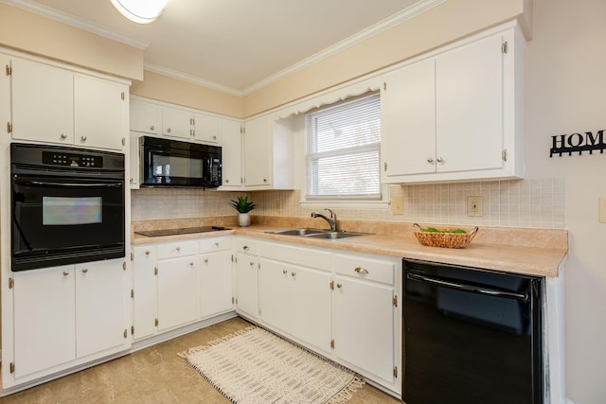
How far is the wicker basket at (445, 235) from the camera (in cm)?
171.4
